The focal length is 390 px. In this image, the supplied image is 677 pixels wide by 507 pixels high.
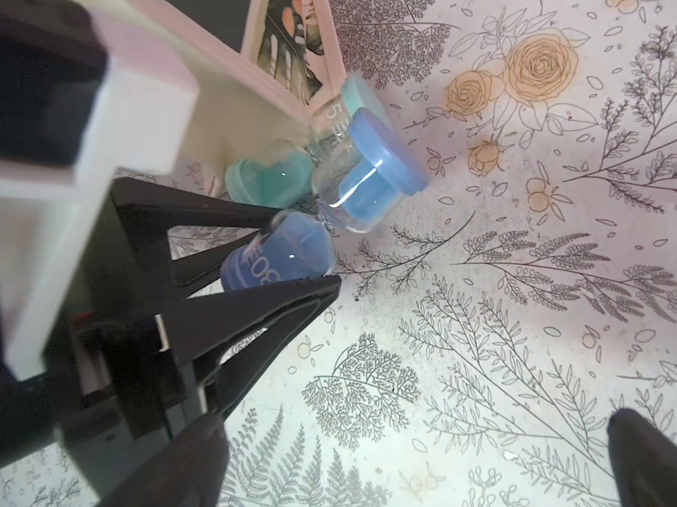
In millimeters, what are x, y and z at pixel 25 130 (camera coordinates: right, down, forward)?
(-62, -24, 91)

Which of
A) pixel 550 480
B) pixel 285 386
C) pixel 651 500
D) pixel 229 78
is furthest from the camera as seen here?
pixel 285 386

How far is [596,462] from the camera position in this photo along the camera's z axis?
0.541 ft

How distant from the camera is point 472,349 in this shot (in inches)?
7.92

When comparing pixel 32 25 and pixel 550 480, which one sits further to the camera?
pixel 550 480

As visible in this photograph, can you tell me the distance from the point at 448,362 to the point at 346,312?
0.07 m

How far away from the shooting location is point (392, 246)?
23.3cm

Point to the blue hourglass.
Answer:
[373, 175]

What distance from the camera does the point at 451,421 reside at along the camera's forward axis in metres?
0.20

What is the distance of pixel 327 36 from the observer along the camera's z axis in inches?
10.90

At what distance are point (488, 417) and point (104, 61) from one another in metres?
0.20

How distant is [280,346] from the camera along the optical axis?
0.17m

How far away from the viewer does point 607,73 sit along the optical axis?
17.4 centimetres

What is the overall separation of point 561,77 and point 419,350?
16.2 centimetres

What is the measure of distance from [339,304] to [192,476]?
0.521 ft

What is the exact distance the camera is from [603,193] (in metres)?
0.17

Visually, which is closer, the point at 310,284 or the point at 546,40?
the point at 310,284

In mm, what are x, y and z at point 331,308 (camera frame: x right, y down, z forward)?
(-2, 31, 252)
